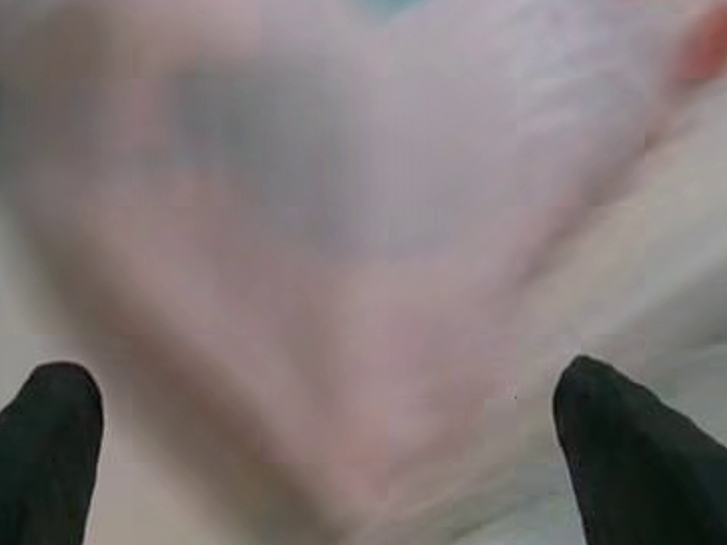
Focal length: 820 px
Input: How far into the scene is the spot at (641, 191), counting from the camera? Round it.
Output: Depth: 0.38 meters.
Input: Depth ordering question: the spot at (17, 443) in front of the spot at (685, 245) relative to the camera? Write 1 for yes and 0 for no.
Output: 1
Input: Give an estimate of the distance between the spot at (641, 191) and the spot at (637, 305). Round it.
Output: Close to 0.05 meters.
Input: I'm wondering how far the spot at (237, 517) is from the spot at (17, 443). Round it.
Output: roughly 0.22 meters
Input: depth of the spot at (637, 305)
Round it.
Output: Close to 0.36 meters.
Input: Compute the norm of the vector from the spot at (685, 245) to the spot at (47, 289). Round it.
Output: Close to 0.28 meters.
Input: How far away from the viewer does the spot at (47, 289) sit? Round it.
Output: About 0.32 meters from the camera.
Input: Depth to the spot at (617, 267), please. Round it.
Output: About 0.36 meters from the camera.
